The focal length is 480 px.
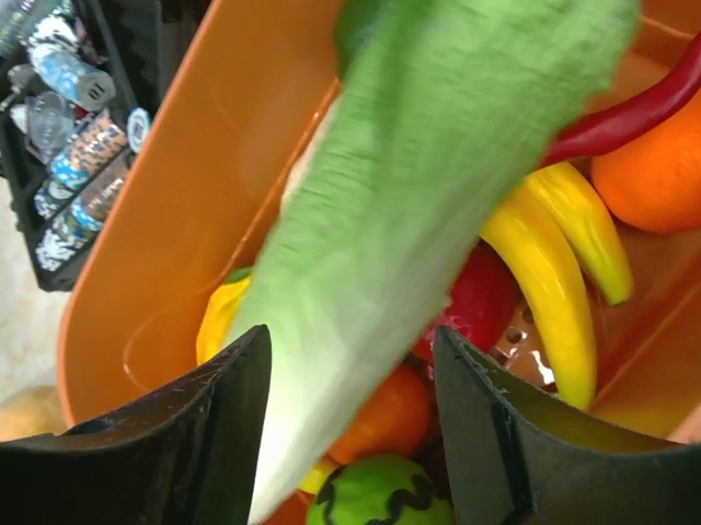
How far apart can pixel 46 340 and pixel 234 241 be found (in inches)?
15.61

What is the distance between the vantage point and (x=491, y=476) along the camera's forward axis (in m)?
0.083

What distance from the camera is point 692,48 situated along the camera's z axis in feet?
0.667

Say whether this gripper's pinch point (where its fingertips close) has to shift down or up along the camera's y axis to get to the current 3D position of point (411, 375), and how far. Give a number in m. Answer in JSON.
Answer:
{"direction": "down", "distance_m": 0.049}

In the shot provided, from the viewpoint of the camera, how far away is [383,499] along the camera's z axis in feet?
0.769

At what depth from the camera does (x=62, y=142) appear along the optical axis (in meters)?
0.478

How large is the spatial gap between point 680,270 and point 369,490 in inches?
7.92

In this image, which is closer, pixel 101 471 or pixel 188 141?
pixel 101 471

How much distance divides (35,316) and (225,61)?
0.507 m

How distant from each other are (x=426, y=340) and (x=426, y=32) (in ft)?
0.546

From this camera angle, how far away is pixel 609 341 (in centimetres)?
25.6

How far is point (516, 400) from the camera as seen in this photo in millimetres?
86

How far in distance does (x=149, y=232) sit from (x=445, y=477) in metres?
0.223

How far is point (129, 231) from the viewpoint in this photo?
0.278m

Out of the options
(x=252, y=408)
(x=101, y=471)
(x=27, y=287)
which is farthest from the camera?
(x=27, y=287)

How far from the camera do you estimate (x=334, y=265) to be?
192 millimetres

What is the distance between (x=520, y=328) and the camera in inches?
10.69

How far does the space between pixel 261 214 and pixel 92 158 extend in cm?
22.5

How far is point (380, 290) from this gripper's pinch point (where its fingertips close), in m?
0.045

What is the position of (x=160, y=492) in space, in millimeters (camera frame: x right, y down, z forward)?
(-26, 31, 65)

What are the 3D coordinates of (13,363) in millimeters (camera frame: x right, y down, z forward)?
(-432, 130, 615)

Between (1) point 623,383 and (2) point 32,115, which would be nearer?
(1) point 623,383

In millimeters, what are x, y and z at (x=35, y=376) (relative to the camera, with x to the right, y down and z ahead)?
(-390, 142, 592)

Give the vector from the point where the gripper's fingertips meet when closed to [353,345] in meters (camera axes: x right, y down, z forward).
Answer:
(0.001, 0.012, 0.046)

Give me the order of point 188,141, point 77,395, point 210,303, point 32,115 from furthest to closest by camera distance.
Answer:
point 32,115 > point 210,303 > point 77,395 > point 188,141

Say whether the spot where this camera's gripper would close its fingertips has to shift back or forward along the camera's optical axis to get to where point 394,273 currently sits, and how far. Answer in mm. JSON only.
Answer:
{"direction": "forward", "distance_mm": 41}

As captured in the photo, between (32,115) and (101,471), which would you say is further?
(32,115)
